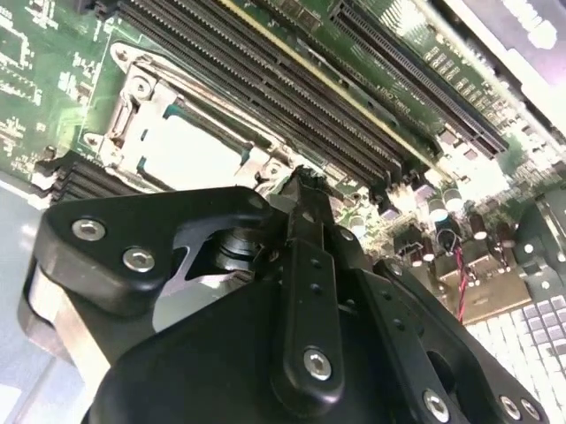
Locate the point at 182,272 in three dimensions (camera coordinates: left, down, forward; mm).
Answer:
(26, 16, 92)

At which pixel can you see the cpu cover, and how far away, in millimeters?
(133, 88), 149 millimeters

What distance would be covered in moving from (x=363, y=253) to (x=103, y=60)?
13.3cm

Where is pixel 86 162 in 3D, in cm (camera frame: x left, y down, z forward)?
(10.6, -2.6, 19.0)

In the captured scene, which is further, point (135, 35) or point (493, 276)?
point (493, 276)

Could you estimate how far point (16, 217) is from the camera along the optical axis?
200 mm

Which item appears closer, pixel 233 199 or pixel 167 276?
pixel 167 276

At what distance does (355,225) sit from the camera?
0.19 metres

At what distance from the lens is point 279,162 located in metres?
0.17

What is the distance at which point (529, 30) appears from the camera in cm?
5.8

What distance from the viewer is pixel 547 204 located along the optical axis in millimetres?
161

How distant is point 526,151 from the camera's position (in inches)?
5.89

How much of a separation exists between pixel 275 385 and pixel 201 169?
12.9cm

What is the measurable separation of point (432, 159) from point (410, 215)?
5.1cm

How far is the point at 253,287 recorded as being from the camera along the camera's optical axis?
0.08 meters

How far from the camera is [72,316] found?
6.7 cm

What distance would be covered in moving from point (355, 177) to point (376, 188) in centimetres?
1.1

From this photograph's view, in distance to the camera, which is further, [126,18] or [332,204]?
[332,204]
